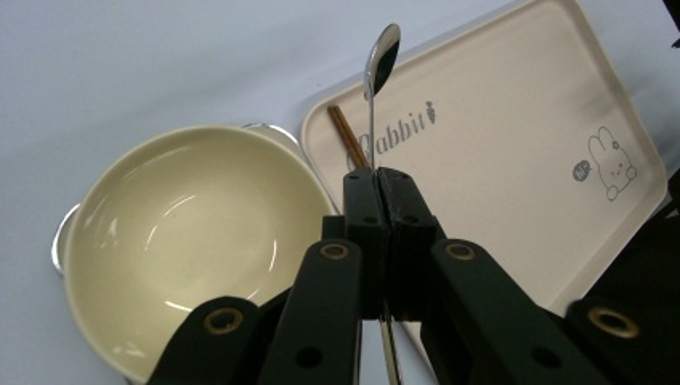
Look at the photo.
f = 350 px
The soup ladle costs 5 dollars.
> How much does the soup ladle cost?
The soup ladle costs 5 dollars.
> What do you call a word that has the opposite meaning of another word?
A word with the opposite meaning is called an antonym.
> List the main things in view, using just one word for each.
Bowl, tray, spoon, gripper
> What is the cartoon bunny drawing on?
The cartoon bunny drawing is on the pale tray.
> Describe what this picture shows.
A black gripper holds a metal spoon above a white surface with a cream bowl and a pale tray on it.
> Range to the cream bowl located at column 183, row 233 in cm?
21.0
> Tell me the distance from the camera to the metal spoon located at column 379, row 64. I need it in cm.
18.2
